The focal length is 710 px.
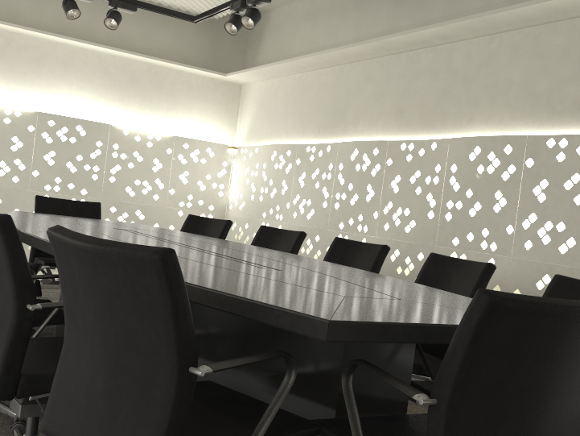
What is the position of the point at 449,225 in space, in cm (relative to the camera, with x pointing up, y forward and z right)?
(-4, 419, 94)

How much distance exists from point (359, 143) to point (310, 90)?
1.04m

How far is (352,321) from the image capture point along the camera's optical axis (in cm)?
133

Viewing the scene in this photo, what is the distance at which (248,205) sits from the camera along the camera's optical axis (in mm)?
6426

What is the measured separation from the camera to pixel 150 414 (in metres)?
1.29

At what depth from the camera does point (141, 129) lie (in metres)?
6.51

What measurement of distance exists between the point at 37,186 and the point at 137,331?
16.4ft

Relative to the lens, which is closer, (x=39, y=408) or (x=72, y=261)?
(x=72, y=261)

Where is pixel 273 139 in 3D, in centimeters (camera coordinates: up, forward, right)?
(70, 632, -15)

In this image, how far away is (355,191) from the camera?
16.5ft

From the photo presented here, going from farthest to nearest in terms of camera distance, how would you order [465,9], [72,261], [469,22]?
[465,9] > [469,22] > [72,261]

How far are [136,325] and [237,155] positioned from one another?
18.1 feet

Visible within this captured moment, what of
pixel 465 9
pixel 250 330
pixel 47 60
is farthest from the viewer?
pixel 47 60

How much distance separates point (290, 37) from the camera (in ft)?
20.5

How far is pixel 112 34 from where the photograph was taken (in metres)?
6.33

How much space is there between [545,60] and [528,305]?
115 inches

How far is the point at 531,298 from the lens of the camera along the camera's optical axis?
123cm

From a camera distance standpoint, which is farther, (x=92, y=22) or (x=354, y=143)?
(x=92, y=22)

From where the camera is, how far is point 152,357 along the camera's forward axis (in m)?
1.30

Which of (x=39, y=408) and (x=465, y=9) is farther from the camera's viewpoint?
(x=465, y=9)

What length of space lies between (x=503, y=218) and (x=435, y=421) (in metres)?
2.75

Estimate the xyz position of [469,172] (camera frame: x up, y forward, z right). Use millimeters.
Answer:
(263, 4074, 1031)

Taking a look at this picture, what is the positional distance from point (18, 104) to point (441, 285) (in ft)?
14.6
